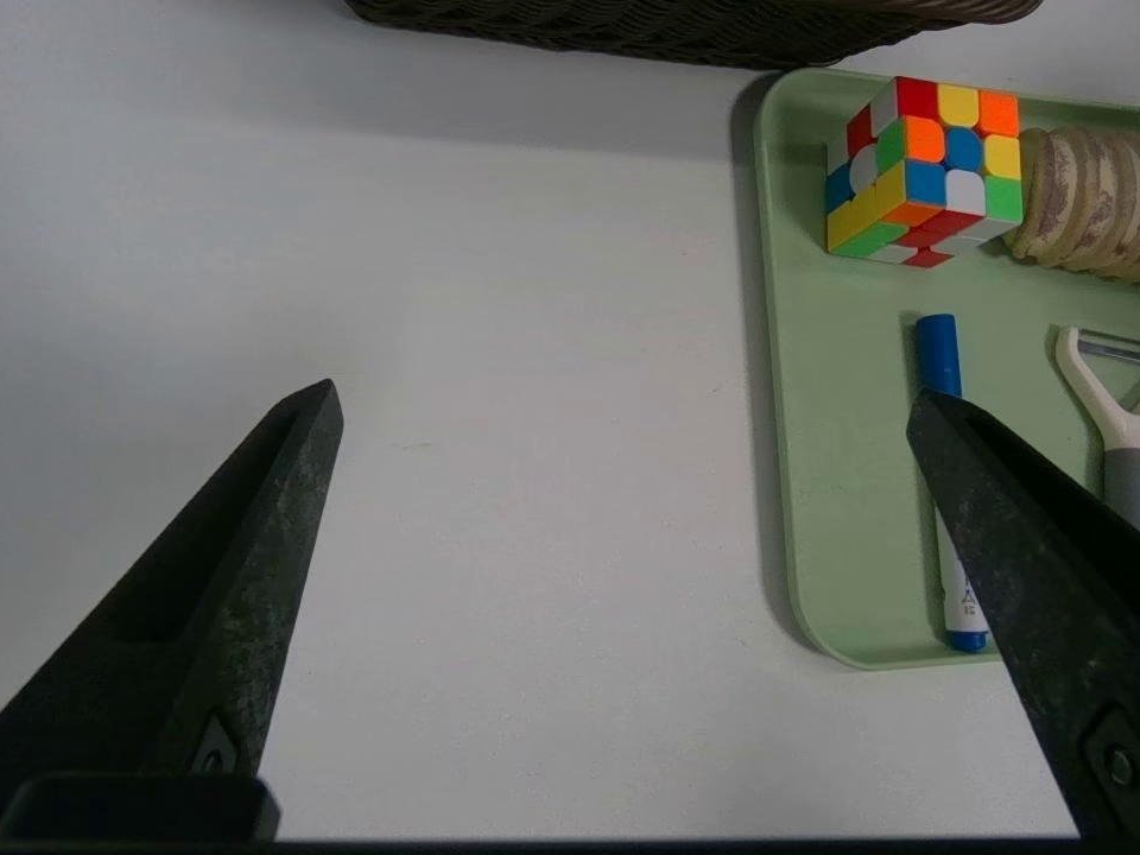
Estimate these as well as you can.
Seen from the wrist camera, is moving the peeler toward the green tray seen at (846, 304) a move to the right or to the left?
left
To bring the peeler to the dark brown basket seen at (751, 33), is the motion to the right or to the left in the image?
left
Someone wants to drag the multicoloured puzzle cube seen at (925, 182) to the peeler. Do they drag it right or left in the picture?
right
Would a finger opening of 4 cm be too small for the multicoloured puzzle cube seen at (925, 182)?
Yes.
